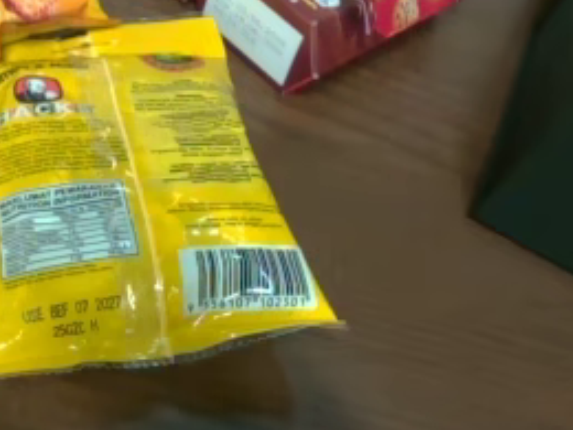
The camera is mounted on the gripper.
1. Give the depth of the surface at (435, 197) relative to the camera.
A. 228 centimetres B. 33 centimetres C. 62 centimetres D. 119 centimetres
B
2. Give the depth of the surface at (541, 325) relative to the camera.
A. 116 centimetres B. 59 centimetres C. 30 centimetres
C
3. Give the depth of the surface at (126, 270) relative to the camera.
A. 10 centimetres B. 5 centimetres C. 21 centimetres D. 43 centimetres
C
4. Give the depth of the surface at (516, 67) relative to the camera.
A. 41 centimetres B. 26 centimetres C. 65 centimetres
A
